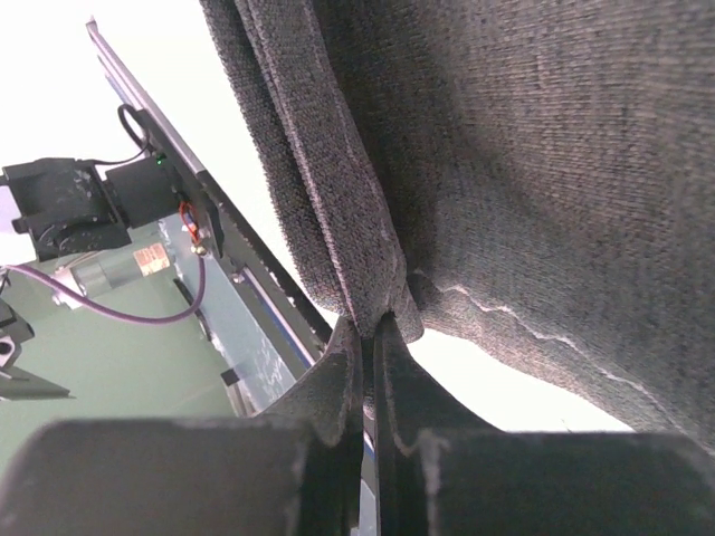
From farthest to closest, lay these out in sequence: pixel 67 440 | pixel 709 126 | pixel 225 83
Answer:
pixel 225 83 → pixel 709 126 → pixel 67 440

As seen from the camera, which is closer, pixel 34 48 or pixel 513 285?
pixel 513 285

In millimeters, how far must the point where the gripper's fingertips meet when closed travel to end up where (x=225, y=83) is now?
205

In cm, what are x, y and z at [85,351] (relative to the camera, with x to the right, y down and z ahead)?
(-61.9, 19.0, 111.4)

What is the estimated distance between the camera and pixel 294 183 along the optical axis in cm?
12.0

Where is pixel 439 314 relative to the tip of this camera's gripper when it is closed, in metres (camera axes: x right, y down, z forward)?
(0.026, 0.000, 0.023)

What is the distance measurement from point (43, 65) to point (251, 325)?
0.470m

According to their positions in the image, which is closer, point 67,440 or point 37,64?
point 67,440

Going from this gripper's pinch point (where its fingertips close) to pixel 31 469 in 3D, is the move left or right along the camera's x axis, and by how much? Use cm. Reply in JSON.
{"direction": "left", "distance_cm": 2.5}

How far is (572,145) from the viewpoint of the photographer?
0.314 ft

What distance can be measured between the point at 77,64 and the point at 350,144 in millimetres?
726

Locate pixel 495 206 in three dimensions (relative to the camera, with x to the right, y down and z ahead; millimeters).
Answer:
(37, -16, 126)

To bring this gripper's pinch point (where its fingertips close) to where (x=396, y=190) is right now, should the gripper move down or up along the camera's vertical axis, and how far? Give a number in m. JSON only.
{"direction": "up", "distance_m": 0.043}

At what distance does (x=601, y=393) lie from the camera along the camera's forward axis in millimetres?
118

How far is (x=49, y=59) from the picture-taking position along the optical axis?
653mm

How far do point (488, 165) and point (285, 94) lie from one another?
0.173 ft

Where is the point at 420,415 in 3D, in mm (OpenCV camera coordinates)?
(10, 23, 75)

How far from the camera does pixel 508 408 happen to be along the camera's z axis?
17.2 cm

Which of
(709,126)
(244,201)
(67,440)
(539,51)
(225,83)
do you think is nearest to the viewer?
(67,440)

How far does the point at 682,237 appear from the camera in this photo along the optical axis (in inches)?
3.18

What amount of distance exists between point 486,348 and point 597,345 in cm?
5.4

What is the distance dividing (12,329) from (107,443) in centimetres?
104.7

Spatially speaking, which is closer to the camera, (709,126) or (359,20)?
(709,126)

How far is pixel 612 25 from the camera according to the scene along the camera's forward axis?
8.0cm

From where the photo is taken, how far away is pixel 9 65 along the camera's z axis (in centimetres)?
63.2

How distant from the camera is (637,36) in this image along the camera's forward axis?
0.077 m
